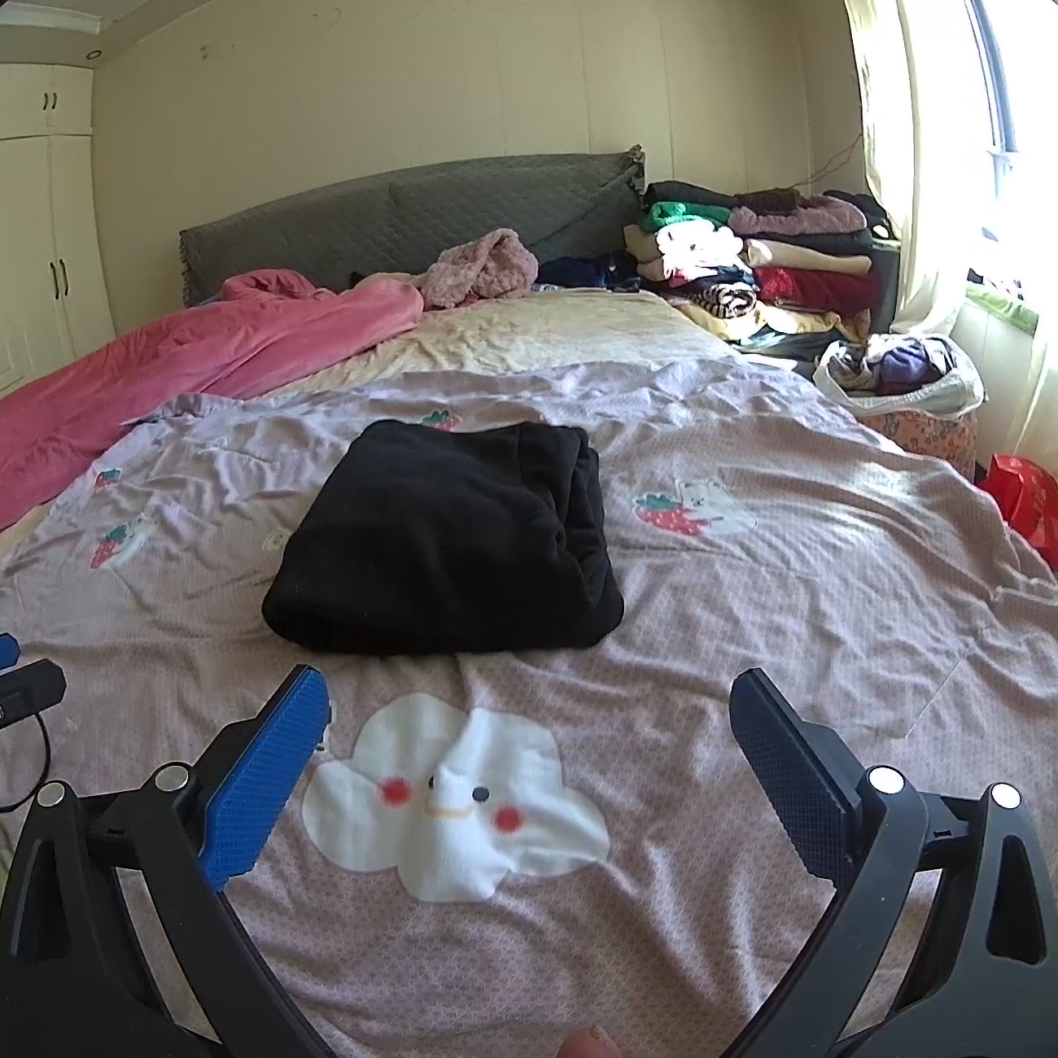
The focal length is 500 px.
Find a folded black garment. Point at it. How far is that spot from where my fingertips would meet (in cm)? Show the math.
Where the fingertips would meet: at (533, 671), depth ~ 12.9 cm
Folded black garment: at (451, 542), depth ~ 27.6 cm
Ahead = object depth - fingertip depth = 27.6 - 12.9 = 14.7 cm
Right of the fingertips ~ -4.4 cm
Down from the fingertips ~ -3.2 cm
Total distance = sqrt(ahead**2 + right**2 + down**2) = sqrt(14.7**2 + (-4.4)**2 + (-3.2)**2) = 15.7 cm
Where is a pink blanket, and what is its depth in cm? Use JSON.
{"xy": [125, 383], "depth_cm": 75.0}
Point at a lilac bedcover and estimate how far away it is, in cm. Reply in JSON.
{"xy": [819, 587], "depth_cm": 28.7}
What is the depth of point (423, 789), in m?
0.204
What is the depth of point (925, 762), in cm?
17.1
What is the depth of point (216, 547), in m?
0.388
